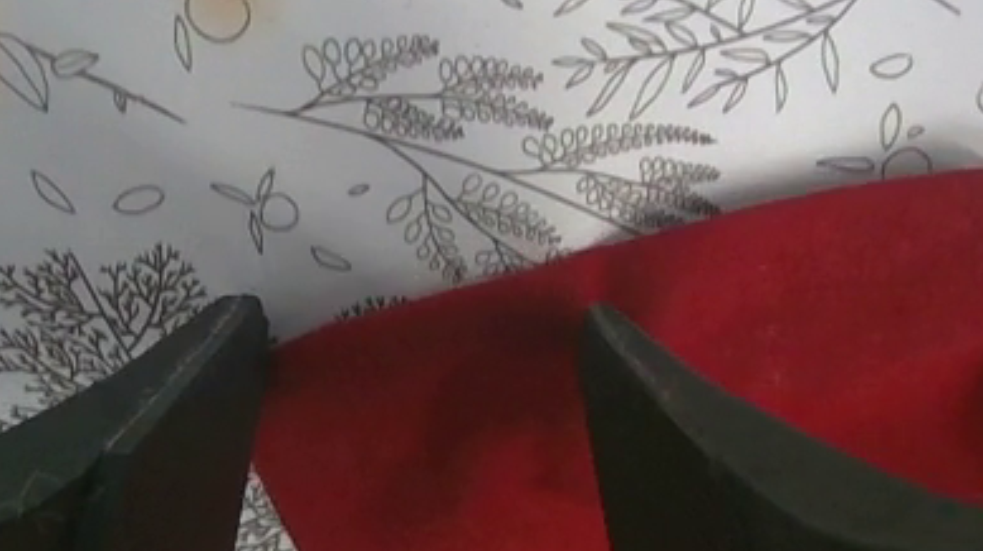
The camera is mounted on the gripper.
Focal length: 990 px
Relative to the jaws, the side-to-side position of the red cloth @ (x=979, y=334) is 0.086 m to the right.
